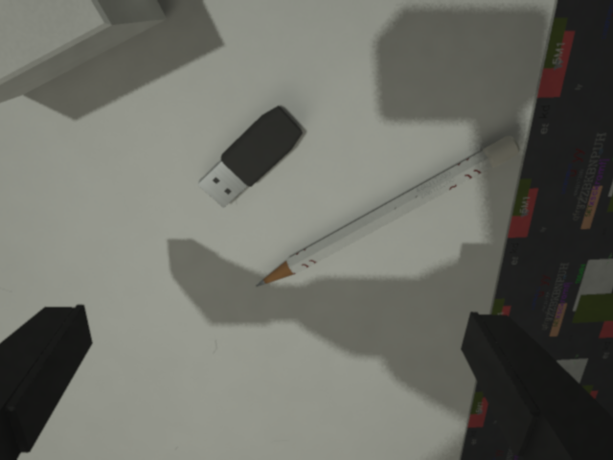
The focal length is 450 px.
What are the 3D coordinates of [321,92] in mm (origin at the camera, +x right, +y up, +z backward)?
(5, 44, -142)

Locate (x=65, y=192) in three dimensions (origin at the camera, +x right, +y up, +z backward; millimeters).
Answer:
(-83, 13, -151)

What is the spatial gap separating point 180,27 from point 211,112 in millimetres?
26

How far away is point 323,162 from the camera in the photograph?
153 millimetres

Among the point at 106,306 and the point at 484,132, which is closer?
the point at 484,132

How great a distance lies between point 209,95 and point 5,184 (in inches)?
3.00

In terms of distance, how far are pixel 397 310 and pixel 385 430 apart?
0.071 m

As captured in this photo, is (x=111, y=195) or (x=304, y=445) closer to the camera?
(x=111, y=195)

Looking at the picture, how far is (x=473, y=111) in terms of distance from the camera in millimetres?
149

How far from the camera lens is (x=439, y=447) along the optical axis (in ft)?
0.732

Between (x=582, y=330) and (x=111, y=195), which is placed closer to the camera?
(x=111, y=195)

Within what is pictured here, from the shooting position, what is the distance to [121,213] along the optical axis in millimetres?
156

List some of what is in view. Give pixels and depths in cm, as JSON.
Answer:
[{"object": "pencil", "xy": [397, 208], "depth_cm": 15.5}, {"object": "USB stick", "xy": [251, 155], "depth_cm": 14.2}]

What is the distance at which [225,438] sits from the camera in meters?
0.210

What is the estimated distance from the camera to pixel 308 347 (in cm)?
18.9

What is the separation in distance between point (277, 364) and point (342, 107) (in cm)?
11.1

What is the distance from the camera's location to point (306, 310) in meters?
0.180

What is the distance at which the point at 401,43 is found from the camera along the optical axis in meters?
0.138
